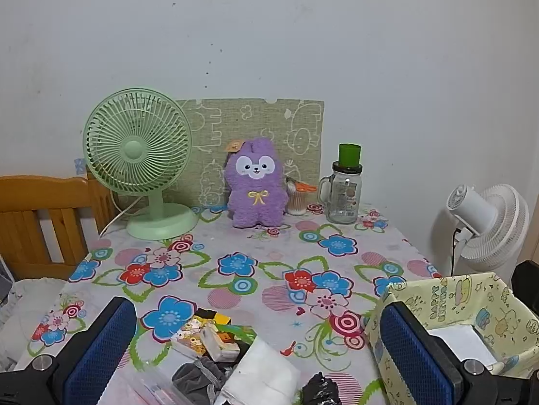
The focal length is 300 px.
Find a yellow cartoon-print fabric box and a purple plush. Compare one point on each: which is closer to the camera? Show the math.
Yellow cartoon-print fabric box: at (481, 301), depth ≈ 33.5 cm
Purple plush: at (252, 172), depth ≈ 68.0 cm
Compare the depths: 33.5 < 68.0
Closer: yellow cartoon-print fabric box
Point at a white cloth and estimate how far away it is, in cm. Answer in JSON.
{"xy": [260, 386], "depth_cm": 26.2}
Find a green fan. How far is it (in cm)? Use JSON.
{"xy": [136, 132], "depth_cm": 49.5}
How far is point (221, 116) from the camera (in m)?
0.720
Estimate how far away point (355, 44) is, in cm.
66.5
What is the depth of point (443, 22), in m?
0.634
